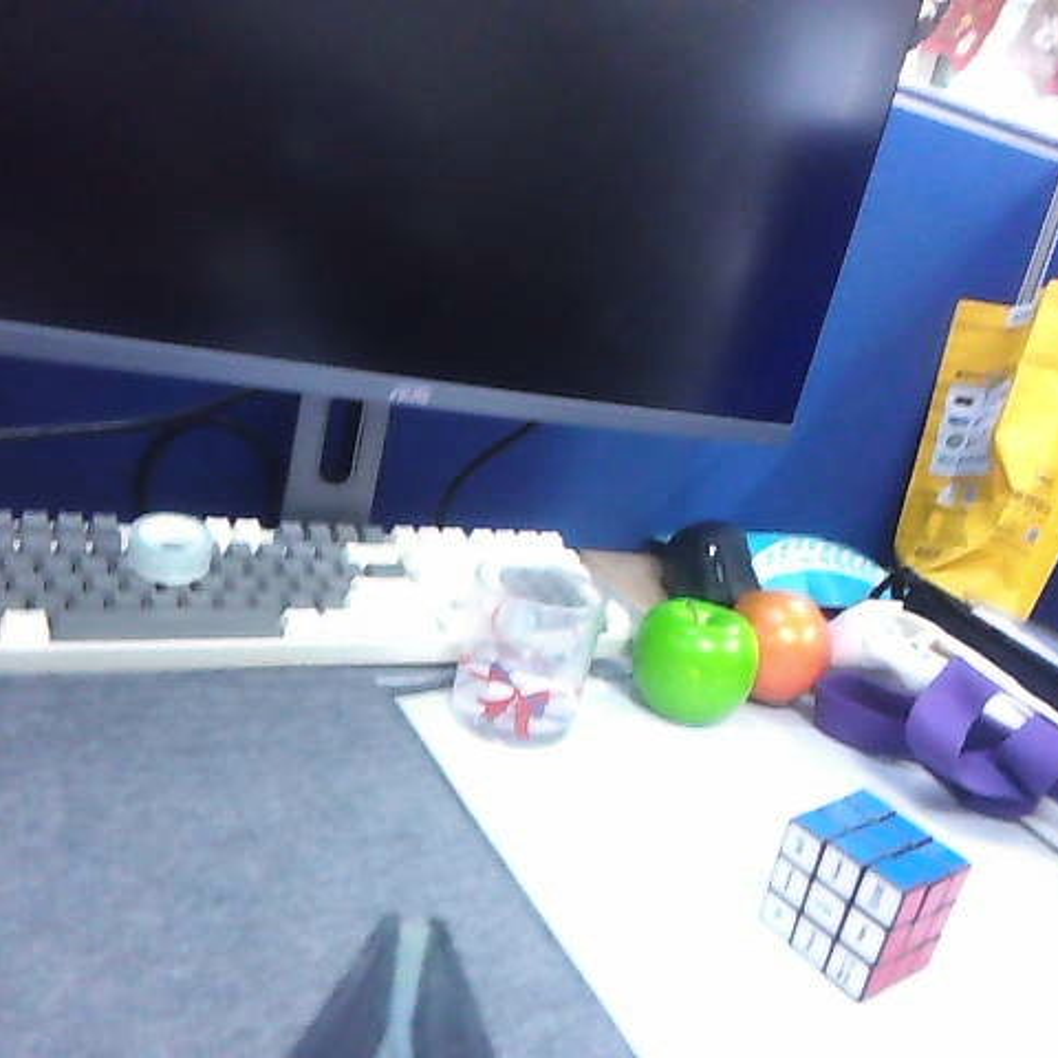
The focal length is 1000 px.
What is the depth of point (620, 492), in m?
0.852
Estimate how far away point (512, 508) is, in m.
0.812
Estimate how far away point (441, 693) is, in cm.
61.0
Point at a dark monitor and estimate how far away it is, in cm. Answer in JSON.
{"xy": [571, 210], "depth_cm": 59.4}
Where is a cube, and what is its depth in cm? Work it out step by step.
Location: (860, 893)
Edge pixels: (783, 839), (934, 946)
Size in the image = sqrt((934 - 783)^2 + (946 - 839)^2) = 185 px
True size: about 7.8 cm
Distance = focal length * true size / size in the image = 1000 * 7.8 / 185 = 42.2 cm
